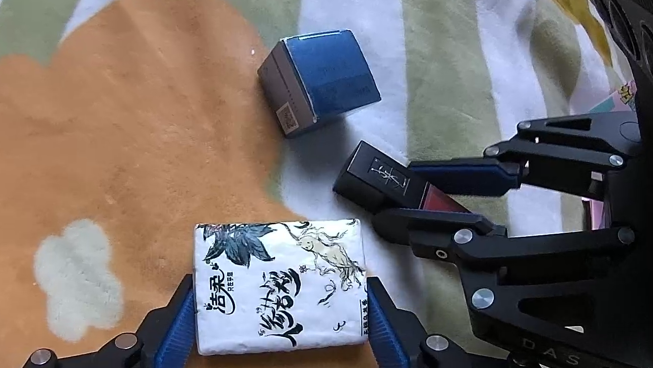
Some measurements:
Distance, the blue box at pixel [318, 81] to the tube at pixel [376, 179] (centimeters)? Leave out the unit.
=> 4.6
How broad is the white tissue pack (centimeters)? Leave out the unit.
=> 6.0
